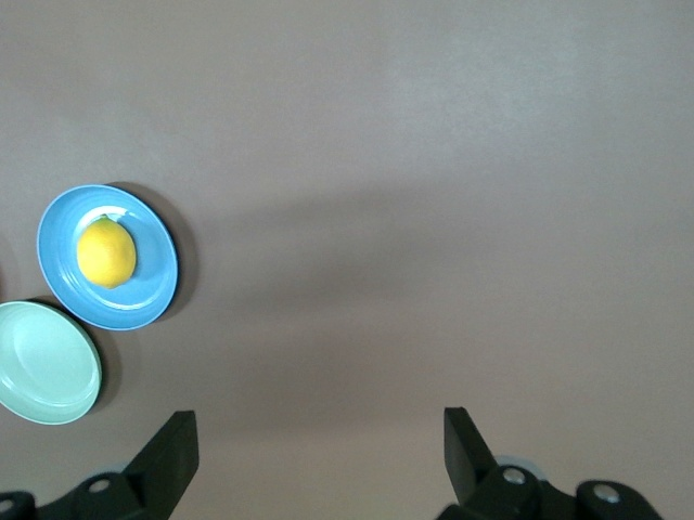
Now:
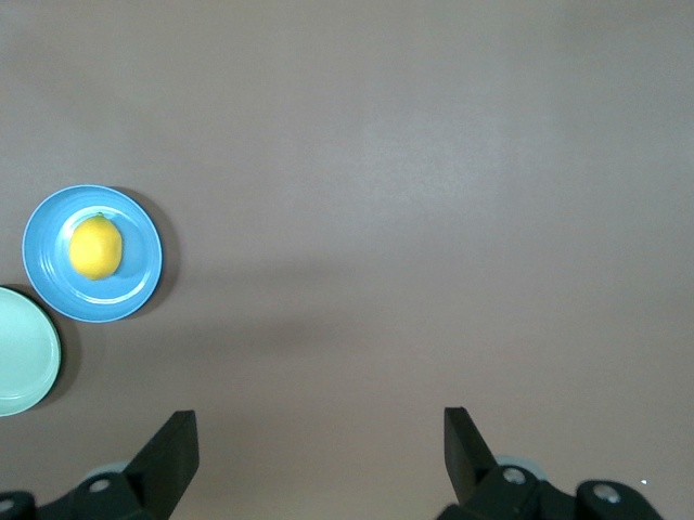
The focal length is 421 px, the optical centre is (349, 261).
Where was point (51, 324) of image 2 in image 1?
[85, 334]
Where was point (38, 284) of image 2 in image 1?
[62, 296]
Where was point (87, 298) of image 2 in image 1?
[113, 305]
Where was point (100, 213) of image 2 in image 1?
[104, 216]
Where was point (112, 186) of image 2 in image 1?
[111, 183]
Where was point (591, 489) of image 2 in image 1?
on the gripper
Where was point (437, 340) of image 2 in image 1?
[505, 319]
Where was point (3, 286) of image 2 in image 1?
[33, 300]
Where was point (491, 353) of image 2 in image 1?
[575, 329]
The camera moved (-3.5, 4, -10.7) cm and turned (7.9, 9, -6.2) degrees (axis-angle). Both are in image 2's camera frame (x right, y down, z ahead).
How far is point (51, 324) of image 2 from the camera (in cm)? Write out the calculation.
Same point in image 1: (85, 334)
Lens distortion: small
Without the rotation = (85, 334) rotated by (-7.9, -9, 6.2) degrees = (-40, 371)
Parallax in x = -40 − 51 = -91 px
Pixels from centre = -40 − 349 = -389 px
Depth = (focal length × move right − pixels from centre × move ahead) / parallax = (421 × (-3.5) − (-389) × (-10.7)) / (-91) = (-1473.5 − 4162.3) / (-91) = -5635.8 / (-91) = 61.9 cm
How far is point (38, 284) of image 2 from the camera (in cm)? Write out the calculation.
Same point in image 1: (62, 296)
Lens distortion: small
Without the rotation = (62, 296) rotated by (-7.9, -9, 6.2) degrees = (-60, 324)
Parallax in x = -60 − 38 = -98 px
Pixels from centre = -60 − 349 = -409 px
Depth = (focal length × move right − pixels from centre × move ahead) / parallax = (421 × (-3.5) − (-409) × (-10.7)) / (-98) = (-1473.5 − 4376.3) / (-98) = -5849.8 / (-98) = 59.7 cm
